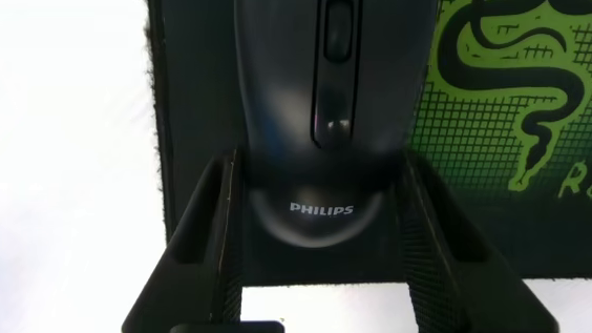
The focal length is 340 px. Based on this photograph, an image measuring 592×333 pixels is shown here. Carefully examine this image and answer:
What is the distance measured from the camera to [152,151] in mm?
133

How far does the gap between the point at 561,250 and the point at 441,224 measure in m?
0.14

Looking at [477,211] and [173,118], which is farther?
[477,211]

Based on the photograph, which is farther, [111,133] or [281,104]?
[111,133]

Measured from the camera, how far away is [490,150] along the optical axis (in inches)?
5.93

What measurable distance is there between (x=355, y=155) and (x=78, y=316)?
15.7 cm

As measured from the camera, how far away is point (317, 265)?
0.541 feet

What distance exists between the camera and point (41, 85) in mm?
119

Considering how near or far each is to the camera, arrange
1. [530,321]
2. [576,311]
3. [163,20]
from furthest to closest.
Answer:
[576,311] > [163,20] > [530,321]

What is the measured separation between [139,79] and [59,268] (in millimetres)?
96

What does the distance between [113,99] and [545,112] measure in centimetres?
17.6

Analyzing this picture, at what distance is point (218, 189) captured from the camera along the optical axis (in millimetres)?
105

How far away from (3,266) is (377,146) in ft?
0.55

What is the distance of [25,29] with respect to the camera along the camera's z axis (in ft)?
0.37

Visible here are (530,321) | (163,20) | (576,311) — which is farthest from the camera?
(576,311)

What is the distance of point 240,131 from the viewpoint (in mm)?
134

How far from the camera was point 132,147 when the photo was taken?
0.432 feet

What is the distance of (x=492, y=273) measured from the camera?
0.251 ft

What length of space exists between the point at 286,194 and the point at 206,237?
0.097 ft

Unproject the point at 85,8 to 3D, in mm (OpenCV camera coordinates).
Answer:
(-70, -53, 111)

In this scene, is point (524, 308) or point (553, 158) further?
point (553, 158)

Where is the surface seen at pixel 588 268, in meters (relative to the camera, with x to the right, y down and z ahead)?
(0.161, 0.056, 0.188)

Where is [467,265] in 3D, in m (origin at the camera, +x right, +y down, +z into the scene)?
(0.040, 0.023, 0.078)
